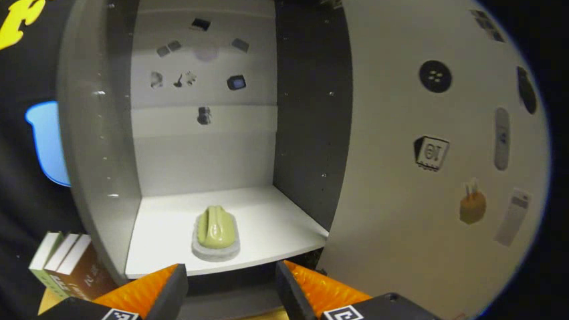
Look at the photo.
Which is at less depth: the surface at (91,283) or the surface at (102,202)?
the surface at (102,202)

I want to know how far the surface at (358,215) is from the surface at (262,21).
57.6 centimeters

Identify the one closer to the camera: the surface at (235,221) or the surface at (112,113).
the surface at (112,113)

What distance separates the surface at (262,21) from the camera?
48.0 centimeters

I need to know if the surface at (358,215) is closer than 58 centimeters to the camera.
yes

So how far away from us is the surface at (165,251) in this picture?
26.9 centimeters

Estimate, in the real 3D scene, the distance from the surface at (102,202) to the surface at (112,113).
16.9 centimeters

